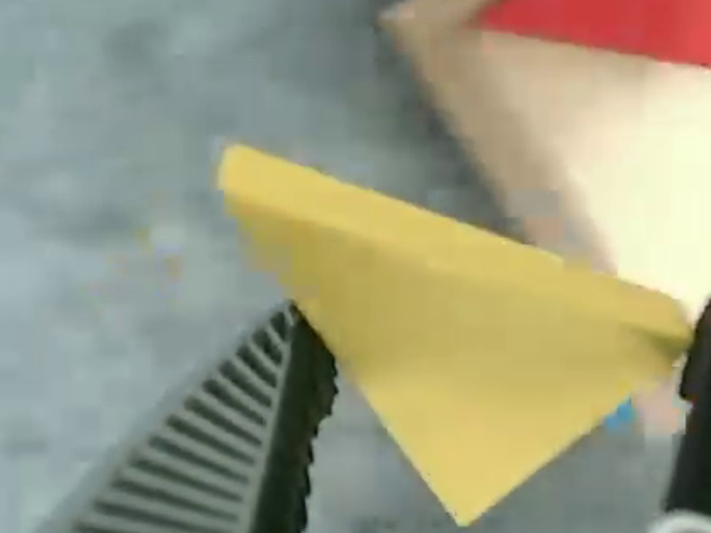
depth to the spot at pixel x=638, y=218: 14.7 centimeters
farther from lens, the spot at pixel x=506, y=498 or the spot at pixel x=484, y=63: the spot at pixel x=506, y=498
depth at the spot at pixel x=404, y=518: 19.5 centimeters
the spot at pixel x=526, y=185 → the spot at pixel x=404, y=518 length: 9.4 centimeters
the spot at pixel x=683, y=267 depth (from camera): 15.0 centimeters
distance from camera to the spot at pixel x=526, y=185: 14.6 centimeters
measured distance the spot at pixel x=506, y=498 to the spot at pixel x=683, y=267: 7.4 centimeters
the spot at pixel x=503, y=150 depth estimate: 14.2 centimeters
